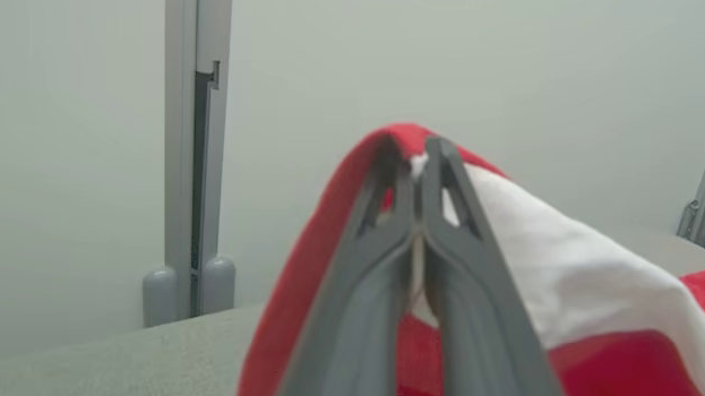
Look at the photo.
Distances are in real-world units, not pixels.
The vector from pixel (x=101, y=106) to pixel (x=203, y=356) has a length of 326 millimeters.
Pixel (x=611, y=216) has a depth from the camera of 1032 millimeters.
The 3D distance between pixel (x=56, y=113) and pixel (x=410, y=35) comes to 407 millimeters.
